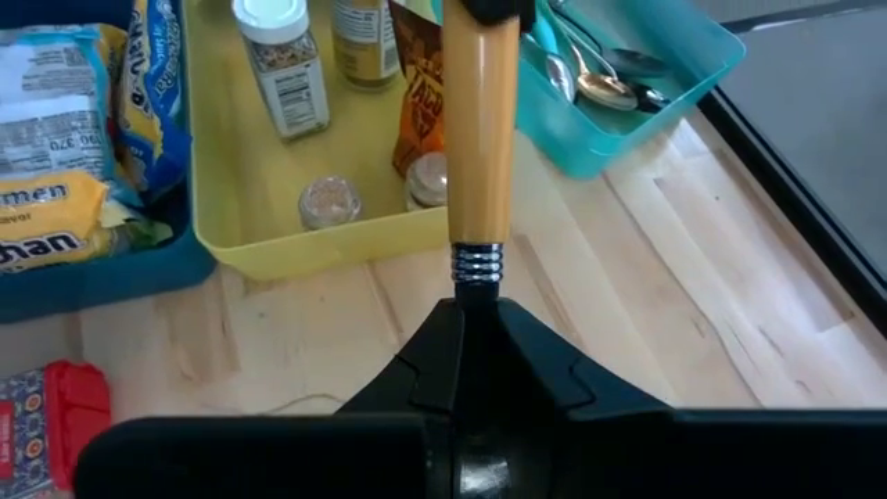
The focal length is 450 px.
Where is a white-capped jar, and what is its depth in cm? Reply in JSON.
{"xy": [302, 92], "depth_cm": 32.6}
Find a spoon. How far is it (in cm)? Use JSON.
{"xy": [602, 89], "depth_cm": 40.9}
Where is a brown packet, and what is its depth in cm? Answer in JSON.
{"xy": [417, 32], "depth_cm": 27.7}
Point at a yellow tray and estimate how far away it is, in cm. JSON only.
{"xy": [254, 171], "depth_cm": 35.0}
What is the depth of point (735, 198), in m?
0.390
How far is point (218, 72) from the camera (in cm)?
38.9
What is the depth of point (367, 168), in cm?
36.2
